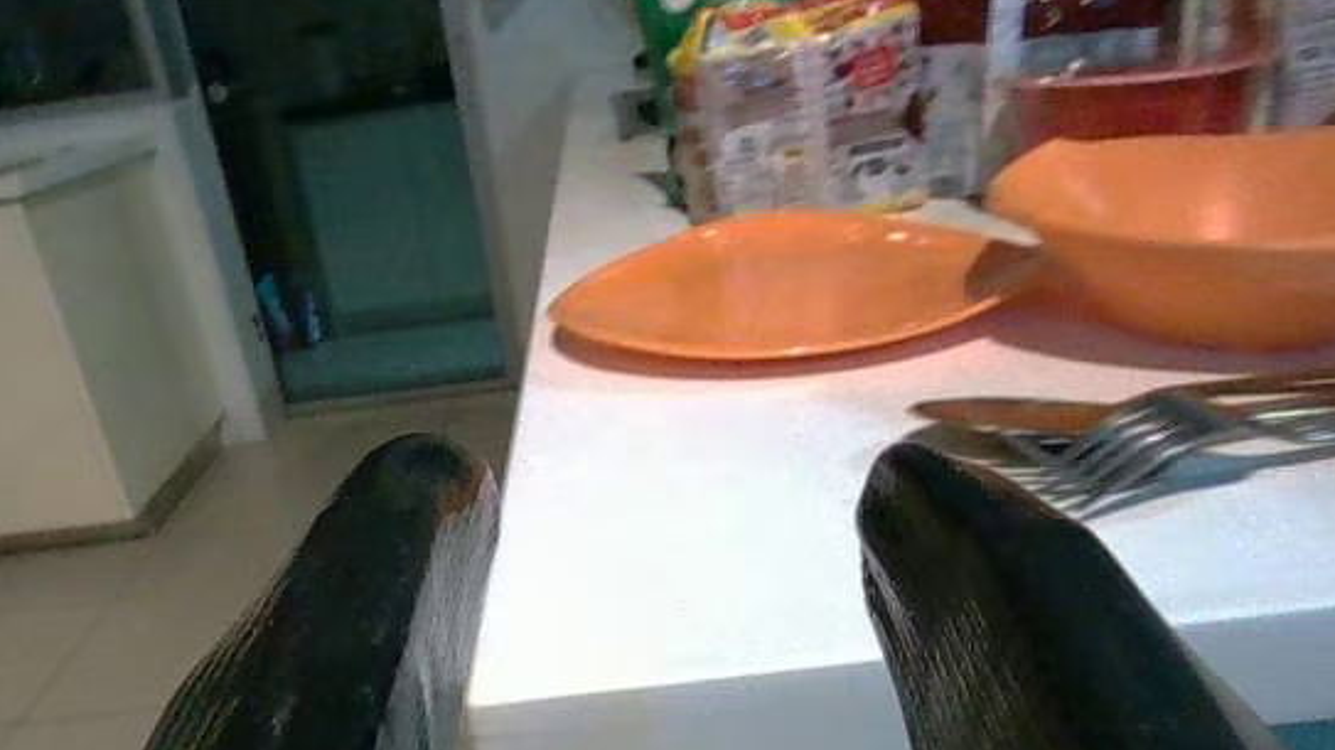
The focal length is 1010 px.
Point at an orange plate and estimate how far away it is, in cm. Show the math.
Pixel: (765, 284)
Endpoints: (574, 286), (1021, 286)
Apparent size = 1021 − 574 = 447 px
True size ≈ 20.9 cm
Depth = focal length × true size / apparent size = 1010 × 20.9 / 447 = 47.2 cm
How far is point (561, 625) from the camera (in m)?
0.27
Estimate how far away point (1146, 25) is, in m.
0.57
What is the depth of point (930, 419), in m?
0.34
